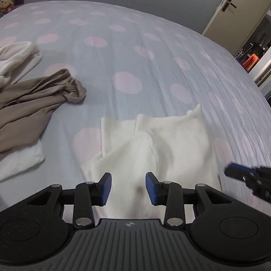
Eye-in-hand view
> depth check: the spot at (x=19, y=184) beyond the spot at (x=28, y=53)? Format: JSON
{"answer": false}
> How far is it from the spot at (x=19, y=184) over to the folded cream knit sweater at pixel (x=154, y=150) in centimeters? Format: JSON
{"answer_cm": 20.0}
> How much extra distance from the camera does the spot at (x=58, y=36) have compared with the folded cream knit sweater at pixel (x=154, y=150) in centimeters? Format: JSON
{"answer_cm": 13.9}
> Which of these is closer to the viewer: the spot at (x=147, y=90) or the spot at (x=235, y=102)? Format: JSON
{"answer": "spot at (x=147, y=90)"}
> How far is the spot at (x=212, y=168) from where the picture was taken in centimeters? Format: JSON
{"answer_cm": 23.2}
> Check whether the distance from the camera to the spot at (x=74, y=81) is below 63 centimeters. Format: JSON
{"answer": true}
